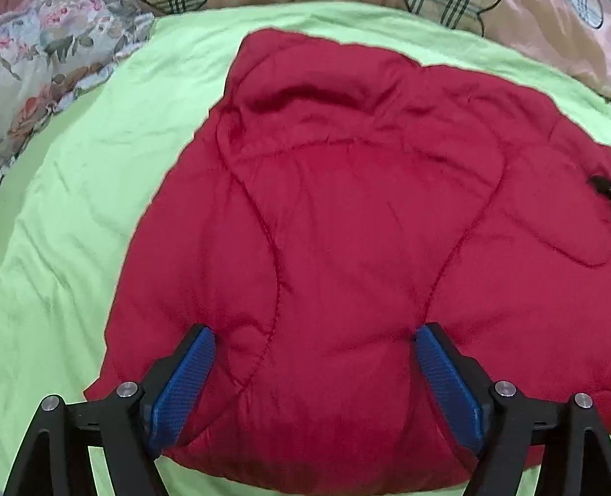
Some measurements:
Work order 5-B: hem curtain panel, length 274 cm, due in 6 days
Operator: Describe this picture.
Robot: A puffy red quilted item lies on a light green sheet, with patterned fabrics behind it and two black gripper fingers with coloured pads in front.
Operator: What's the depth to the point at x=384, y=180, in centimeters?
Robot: About 15.3 centimeters
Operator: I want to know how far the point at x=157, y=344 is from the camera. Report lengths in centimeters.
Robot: About 11.4 centimeters
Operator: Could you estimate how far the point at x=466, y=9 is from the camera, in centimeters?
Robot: About 36.7 centimeters
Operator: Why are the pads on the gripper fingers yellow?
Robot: They're blue, not yellow.
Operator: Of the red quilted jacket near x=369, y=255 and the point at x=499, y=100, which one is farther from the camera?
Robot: The point at x=499, y=100
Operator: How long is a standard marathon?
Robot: About 42.2 kilometres
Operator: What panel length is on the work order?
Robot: The panel length is 274 cm.
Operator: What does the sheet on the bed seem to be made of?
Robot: It seems to be made of a thin, soft fabric, possibly cotton.
